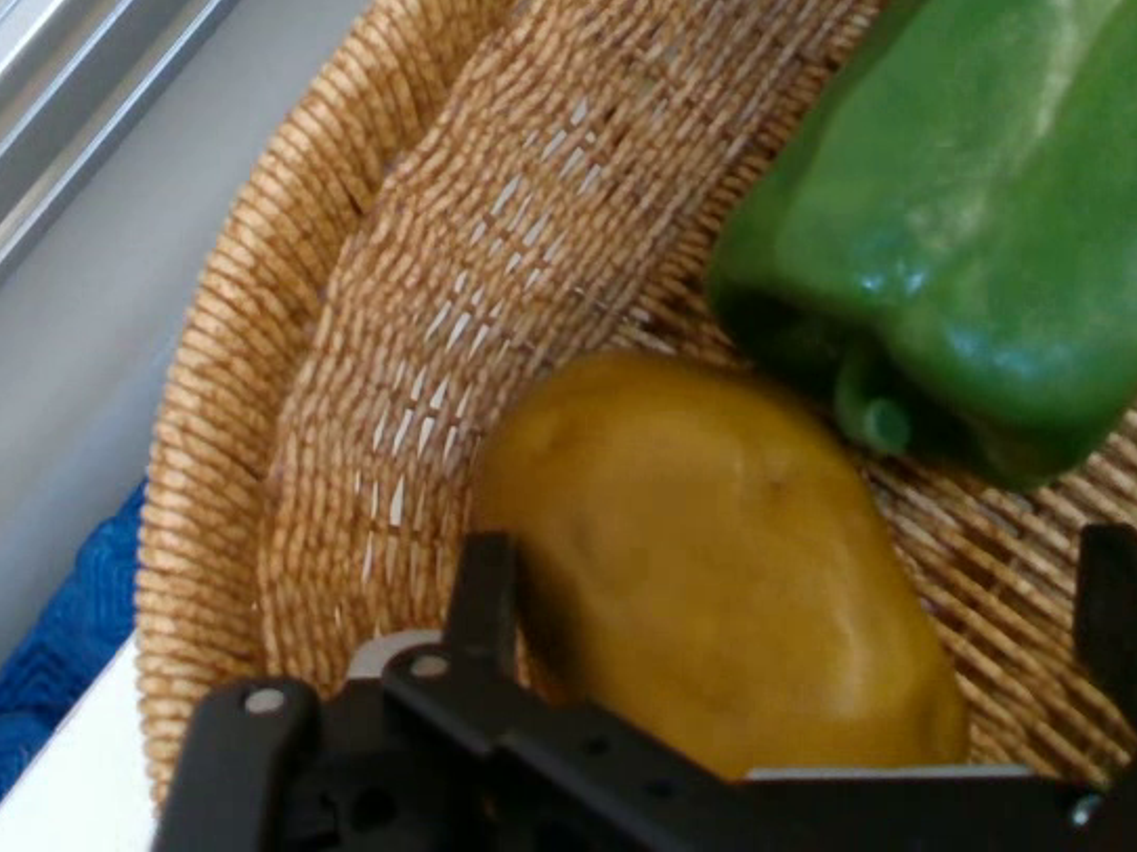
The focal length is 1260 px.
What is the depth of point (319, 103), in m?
0.197
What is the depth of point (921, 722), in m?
0.176
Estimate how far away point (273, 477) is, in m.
0.202
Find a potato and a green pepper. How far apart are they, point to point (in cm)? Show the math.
Potato: pixel (720, 561), depth ≈ 18.2 cm
Green pepper: pixel (993, 202), depth ≈ 18.0 cm
Offset across the image ≈ 6.4 cm
Depth offset = 18.2 − 18.0 = 0.2 cm
Total distance = √(offset across the image² + depth offset²) = √(6.4² + 0.2²) = 6.4 cm
